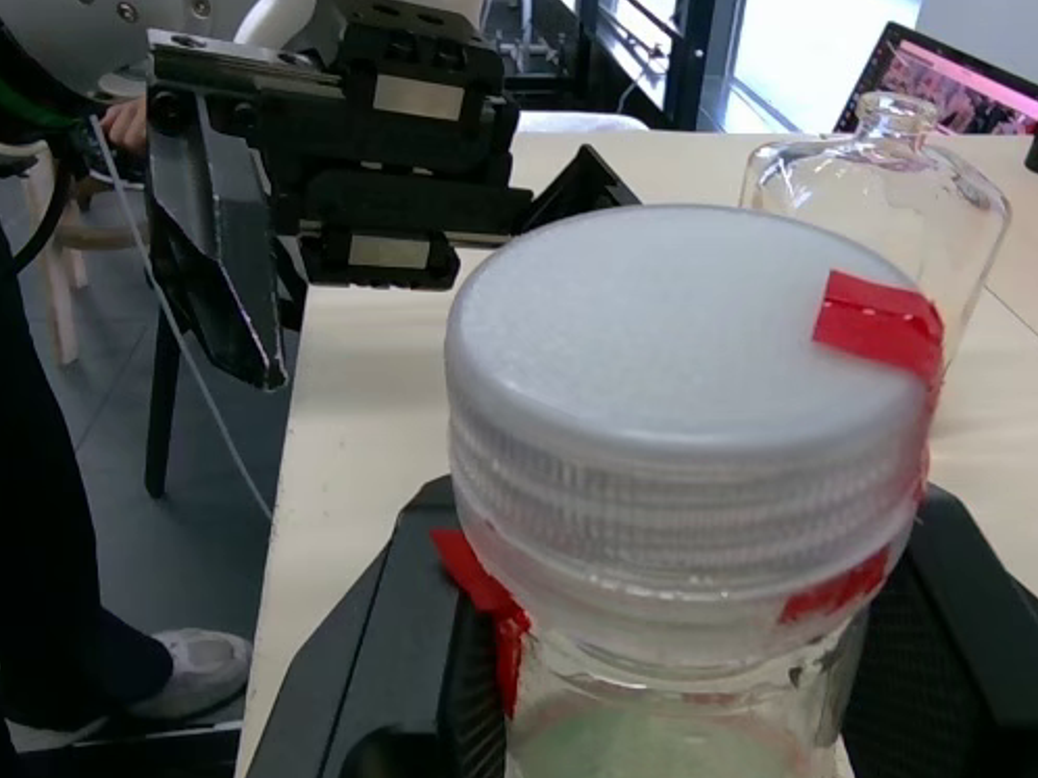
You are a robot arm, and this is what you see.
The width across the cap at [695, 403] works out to 4 centimetres.
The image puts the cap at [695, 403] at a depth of 6 centimetres.
